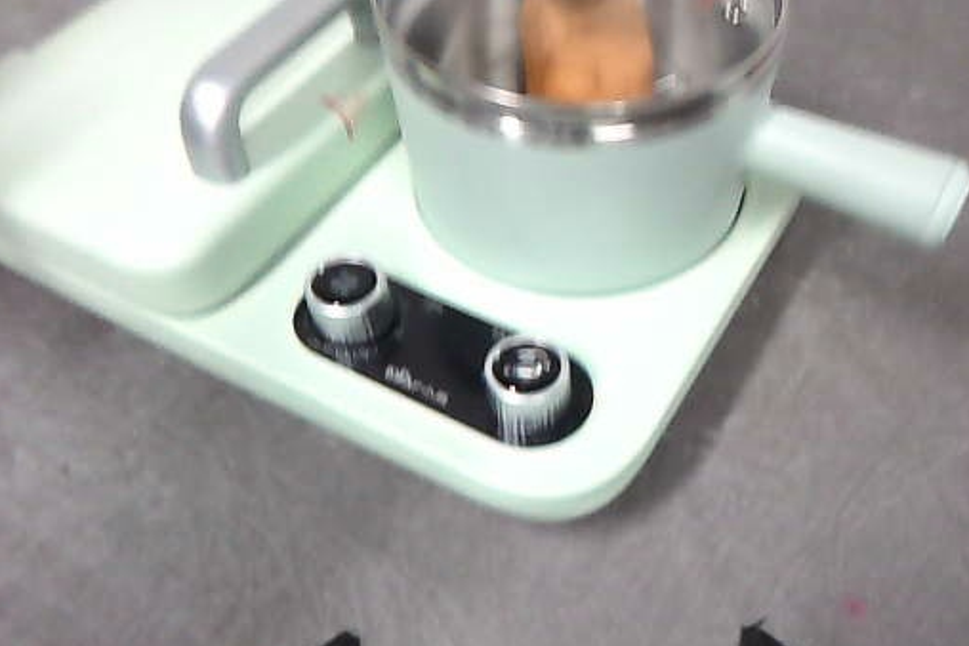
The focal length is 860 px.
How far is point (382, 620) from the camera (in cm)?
35.0
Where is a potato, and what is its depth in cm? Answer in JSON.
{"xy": [588, 50], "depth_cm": 32.8}
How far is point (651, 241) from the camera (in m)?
0.35
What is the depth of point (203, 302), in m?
0.36
